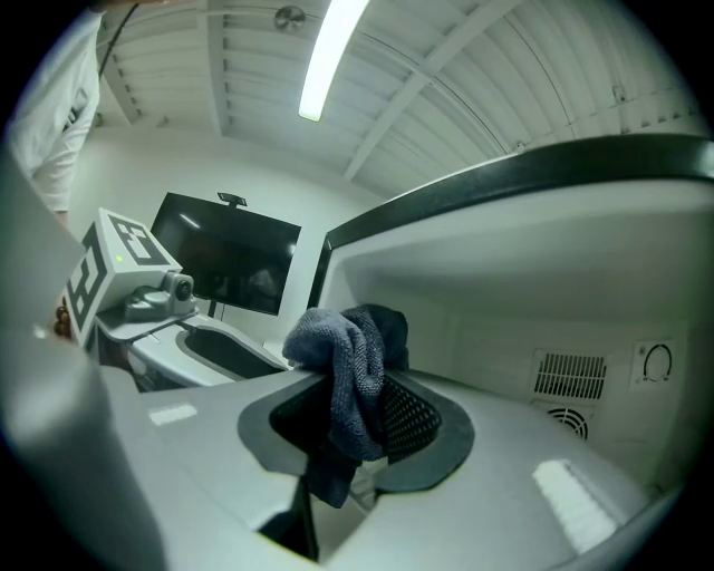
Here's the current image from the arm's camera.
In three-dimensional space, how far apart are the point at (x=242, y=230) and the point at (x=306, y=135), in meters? approx 1.389 m
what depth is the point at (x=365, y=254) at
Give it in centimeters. 9.7 cm.
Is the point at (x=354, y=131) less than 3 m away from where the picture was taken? Yep
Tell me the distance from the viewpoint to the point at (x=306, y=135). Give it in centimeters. 152.4 cm, roughly.
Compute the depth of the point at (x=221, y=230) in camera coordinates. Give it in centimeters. The camera is 102.6 cm from the point at (x=221, y=230).
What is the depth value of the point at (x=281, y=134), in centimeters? The point at (x=281, y=134) sits about 150.1 cm away.
